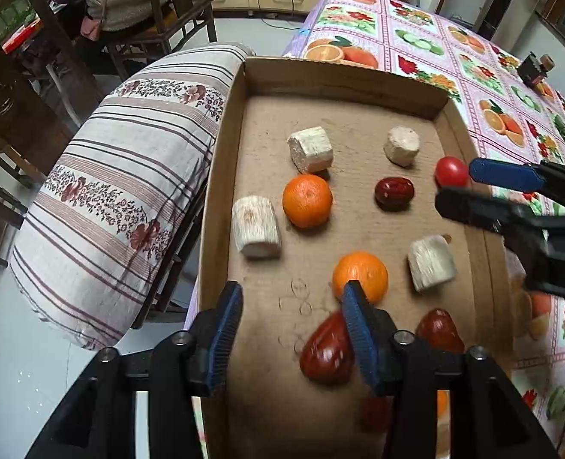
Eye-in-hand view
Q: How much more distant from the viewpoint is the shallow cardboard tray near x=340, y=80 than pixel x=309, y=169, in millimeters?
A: Approximately 29 mm
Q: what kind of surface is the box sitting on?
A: It's on a table with a colorful tablecloth.
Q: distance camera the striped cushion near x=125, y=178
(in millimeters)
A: Approximately 383 mm
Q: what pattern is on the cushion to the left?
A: It has dark stripes and bands of flowers on a pale fabric.
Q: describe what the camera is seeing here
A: A shallow cardboard box holds orange and red fruit-like items and some pale chunks, with dark gripper fingers reaching in and a chair with a cushion off to the left.
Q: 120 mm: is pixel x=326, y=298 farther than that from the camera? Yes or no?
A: Yes
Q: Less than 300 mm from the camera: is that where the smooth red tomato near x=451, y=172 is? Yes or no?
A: Yes
